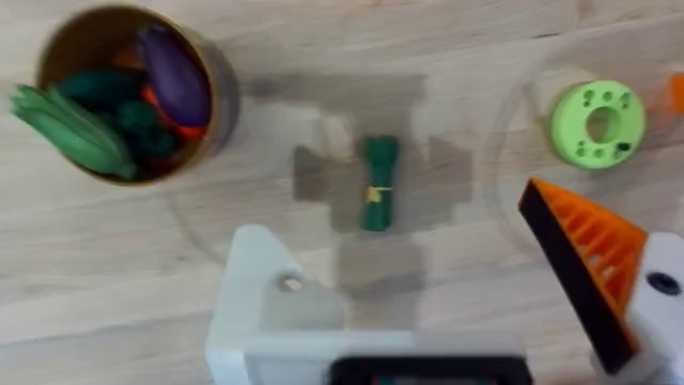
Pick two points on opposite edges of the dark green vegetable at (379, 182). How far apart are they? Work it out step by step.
Real span ≈ 10.0 cm
Opposite edges: (378, 230), (381, 135)
Apparent span = √((381 − 378)² + (230 − 135)²) = 95 px
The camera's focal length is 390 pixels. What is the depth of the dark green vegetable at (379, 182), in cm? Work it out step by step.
Depth = focal length × real span ÷ apparent span = 390 × 10.0 ÷ 95 = 41.1 cm
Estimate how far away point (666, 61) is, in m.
0.43
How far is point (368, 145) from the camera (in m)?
0.42
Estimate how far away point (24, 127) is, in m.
0.42
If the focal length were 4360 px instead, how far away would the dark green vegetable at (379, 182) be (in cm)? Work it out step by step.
Depth = focal length × real span ÷ apparent span = 4360 × 10.0 ÷ 95 = 458.9 cm
